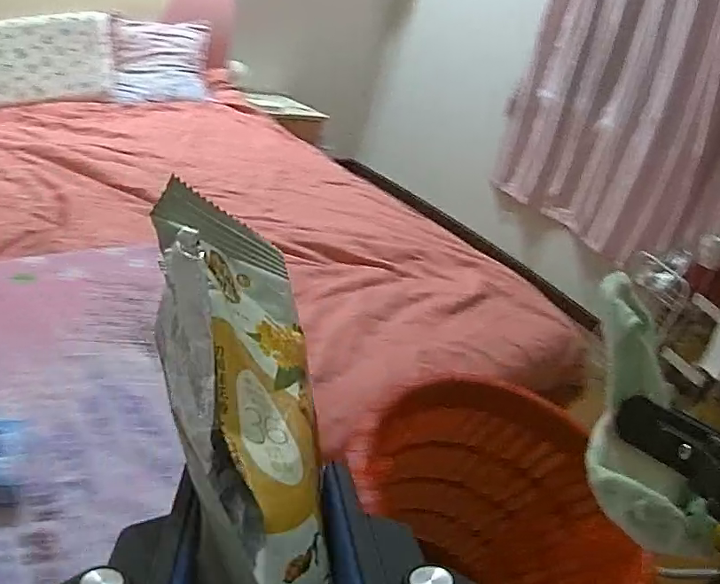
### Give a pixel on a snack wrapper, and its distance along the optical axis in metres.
(250, 446), 0.1 m

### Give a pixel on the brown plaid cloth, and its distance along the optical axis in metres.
brown plaid cloth not visible

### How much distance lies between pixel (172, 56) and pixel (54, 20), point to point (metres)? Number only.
0.5

